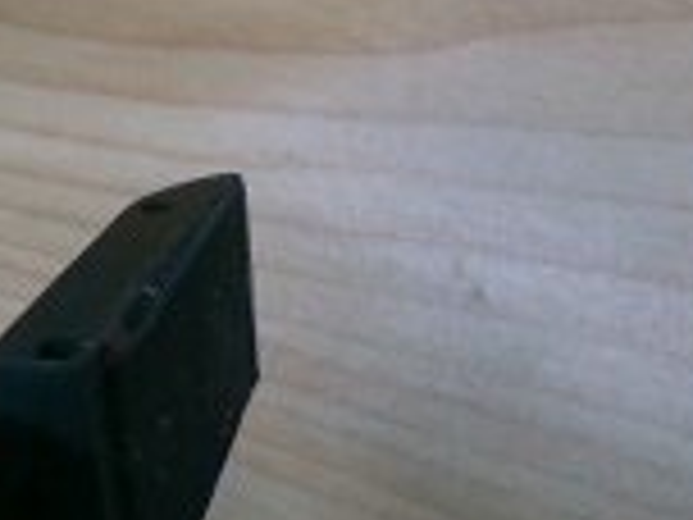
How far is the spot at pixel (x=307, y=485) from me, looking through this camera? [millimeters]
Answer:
125 mm
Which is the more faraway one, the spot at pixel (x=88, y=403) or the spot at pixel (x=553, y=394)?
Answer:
The spot at pixel (x=553, y=394)
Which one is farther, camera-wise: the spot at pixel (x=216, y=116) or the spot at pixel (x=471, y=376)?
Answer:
The spot at pixel (x=216, y=116)
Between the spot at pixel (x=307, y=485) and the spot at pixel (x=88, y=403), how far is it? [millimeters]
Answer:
58 mm
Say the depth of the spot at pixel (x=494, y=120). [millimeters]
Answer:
141 mm
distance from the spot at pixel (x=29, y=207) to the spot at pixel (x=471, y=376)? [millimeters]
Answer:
73 mm
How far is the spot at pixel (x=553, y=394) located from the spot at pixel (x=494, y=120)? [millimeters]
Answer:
42 mm
